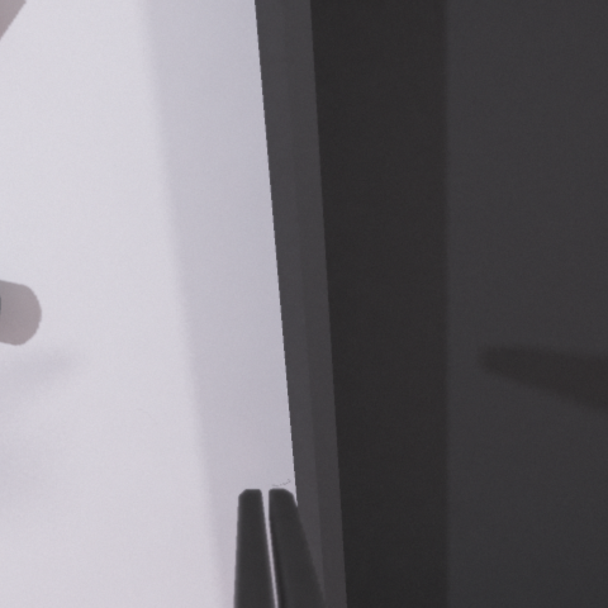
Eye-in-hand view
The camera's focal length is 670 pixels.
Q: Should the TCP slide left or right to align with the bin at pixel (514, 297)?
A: Right.
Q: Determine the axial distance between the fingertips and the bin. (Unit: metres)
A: About 0.093 m.
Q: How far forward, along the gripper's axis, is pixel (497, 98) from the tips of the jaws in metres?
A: About 0.095 m.
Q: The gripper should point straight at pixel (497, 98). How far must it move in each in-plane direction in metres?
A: Right 0.065 m / up 0.055 m.
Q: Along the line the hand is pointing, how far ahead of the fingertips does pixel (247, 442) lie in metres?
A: About 0.094 m.
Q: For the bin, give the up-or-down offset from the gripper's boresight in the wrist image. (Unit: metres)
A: Up 0.001 m.
